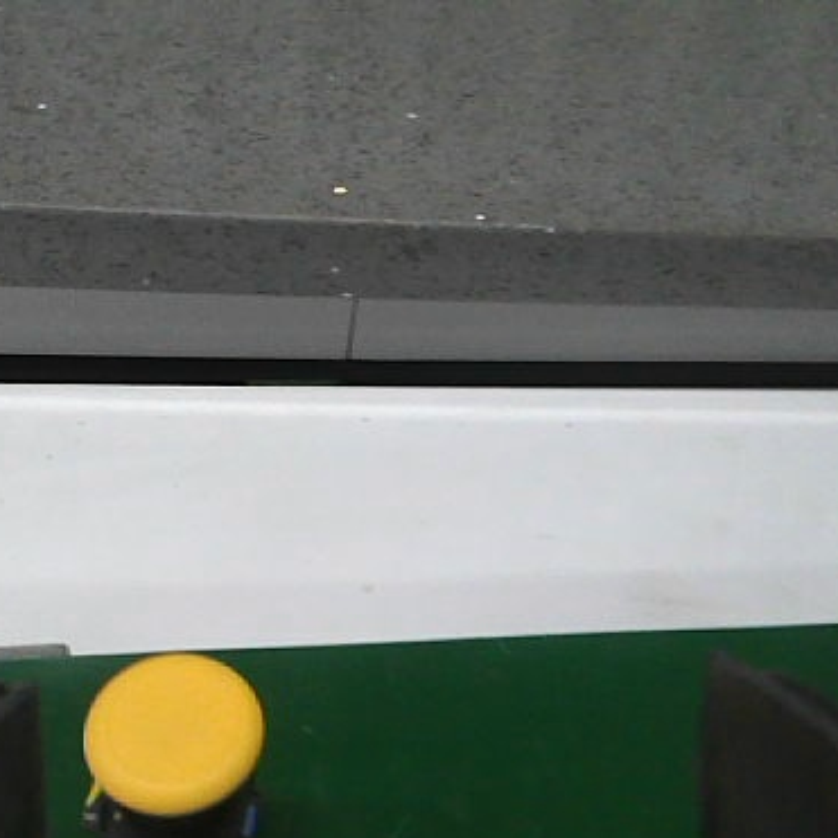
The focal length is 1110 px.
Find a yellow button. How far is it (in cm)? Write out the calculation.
Pixel: (177, 721)
Endpoints: (84, 736), (263, 736)
Apparent span = 263 - 84 = 179 px
True span ≈ 3.7 cm
Distance = focal length × true span / apparent span = 1110 × 3.7 / 179 = 22.9 cm
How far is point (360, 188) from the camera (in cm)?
46.1
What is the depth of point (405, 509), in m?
0.474
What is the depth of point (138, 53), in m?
0.517
